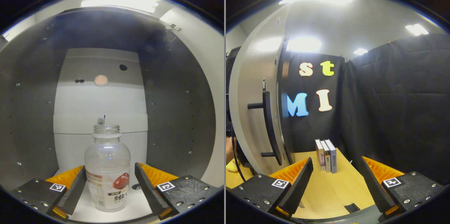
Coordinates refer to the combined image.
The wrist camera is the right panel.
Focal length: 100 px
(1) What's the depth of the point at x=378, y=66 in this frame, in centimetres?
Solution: about 82.7 centimetres
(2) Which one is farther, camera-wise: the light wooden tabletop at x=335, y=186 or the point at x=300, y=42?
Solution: the point at x=300, y=42
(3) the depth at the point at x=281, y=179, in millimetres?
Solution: about 71 millimetres
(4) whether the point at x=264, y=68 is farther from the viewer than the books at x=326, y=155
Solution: nope
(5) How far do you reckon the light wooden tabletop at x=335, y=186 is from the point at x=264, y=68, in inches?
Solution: about 28.4 inches
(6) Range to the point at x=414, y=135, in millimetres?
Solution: about 558 millimetres
